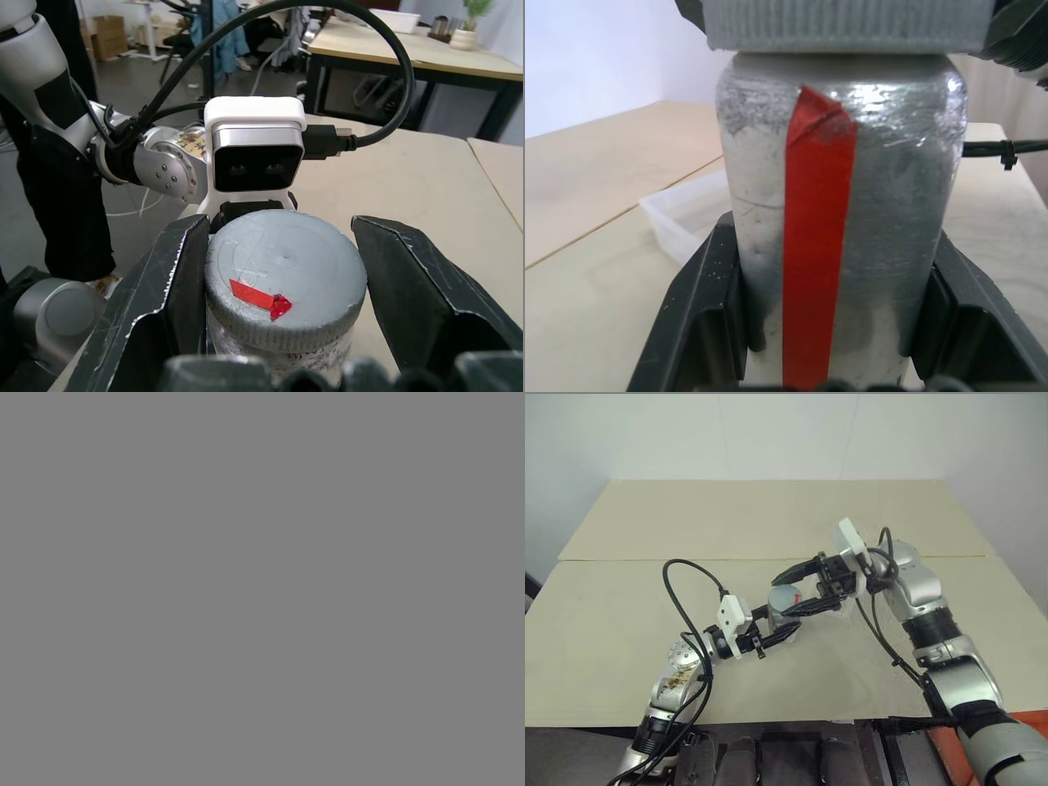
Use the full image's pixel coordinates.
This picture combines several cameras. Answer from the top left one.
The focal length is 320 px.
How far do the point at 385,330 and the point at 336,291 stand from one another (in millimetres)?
17

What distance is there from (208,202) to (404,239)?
127mm

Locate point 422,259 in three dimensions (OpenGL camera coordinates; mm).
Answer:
(35, -14, -68)

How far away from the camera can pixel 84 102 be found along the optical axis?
296 mm

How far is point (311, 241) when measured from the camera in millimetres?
93

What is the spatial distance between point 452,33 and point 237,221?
1.774m

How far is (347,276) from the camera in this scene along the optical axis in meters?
0.084

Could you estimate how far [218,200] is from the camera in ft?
0.596

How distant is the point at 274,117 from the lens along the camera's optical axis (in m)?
0.146

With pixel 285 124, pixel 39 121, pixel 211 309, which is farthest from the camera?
pixel 39 121

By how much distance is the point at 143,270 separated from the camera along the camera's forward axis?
2.62 inches

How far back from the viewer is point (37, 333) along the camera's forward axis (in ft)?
1.107

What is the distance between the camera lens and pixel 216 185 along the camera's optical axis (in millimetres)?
169

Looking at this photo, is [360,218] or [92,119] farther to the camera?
[92,119]

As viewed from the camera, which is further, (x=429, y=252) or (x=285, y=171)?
(x=285, y=171)

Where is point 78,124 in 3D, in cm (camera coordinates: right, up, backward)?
(-16.4, 6.6, -29.5)
